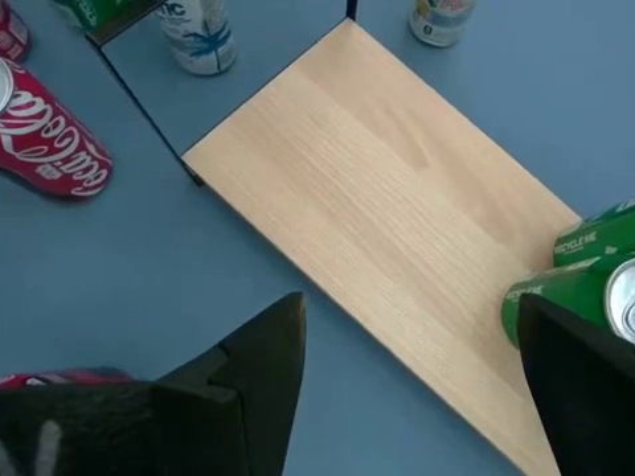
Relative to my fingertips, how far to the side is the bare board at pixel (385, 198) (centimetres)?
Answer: Left 0.4 cm
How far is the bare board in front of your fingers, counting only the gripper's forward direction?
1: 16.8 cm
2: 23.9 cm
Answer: 2
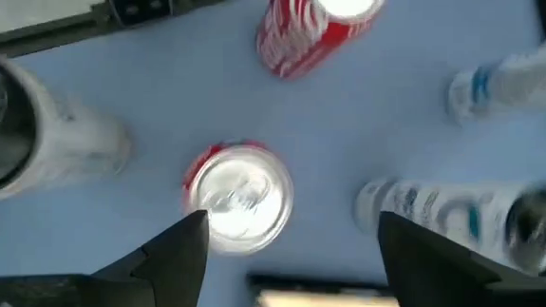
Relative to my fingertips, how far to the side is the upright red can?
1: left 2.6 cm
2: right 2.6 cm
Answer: 1
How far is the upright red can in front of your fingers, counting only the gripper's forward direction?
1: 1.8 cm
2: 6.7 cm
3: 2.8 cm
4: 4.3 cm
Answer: 4
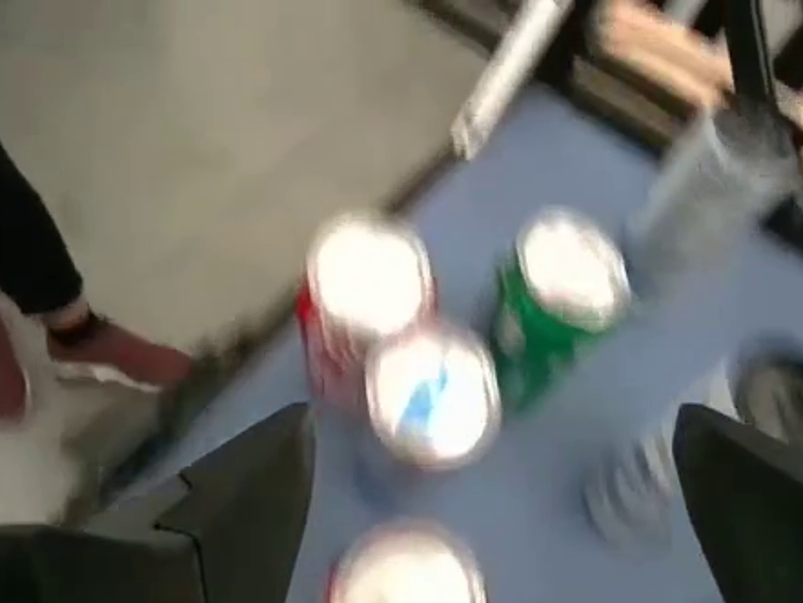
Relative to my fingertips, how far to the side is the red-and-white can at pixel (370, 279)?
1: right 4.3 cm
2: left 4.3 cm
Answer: 2
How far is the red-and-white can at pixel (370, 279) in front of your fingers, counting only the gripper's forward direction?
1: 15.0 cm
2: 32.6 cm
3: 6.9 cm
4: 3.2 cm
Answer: 1
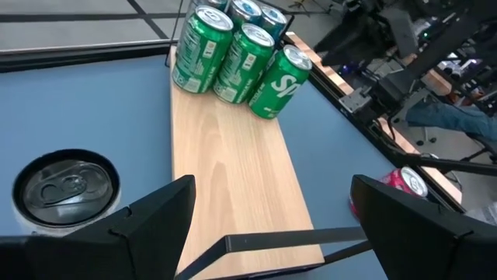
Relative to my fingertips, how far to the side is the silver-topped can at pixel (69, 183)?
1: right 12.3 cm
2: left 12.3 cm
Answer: 2
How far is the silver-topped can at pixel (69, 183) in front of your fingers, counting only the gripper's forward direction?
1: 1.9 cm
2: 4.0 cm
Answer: 2
